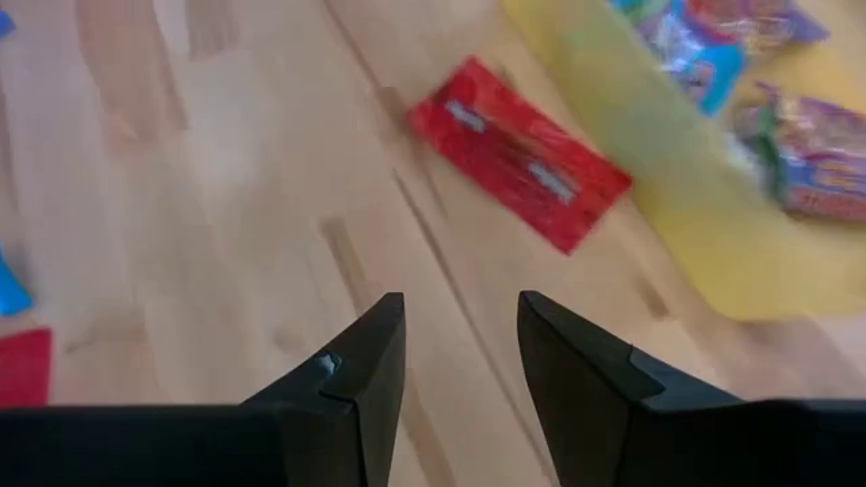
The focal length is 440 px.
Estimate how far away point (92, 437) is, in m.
0.04
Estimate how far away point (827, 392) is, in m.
0.19
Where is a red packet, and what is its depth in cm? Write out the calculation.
Location: (548, 177)
Opposite edges: (440, 88), (599, 217)
Size in the image = sqrt((599 - 440)^2 + (217 - 88)^2) = 205 px
True size: about 10.9 cm
Distance = focal length * true size / size in the image = 440 * 10.9 / 205 = 23.4 cm
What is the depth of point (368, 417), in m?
0.06
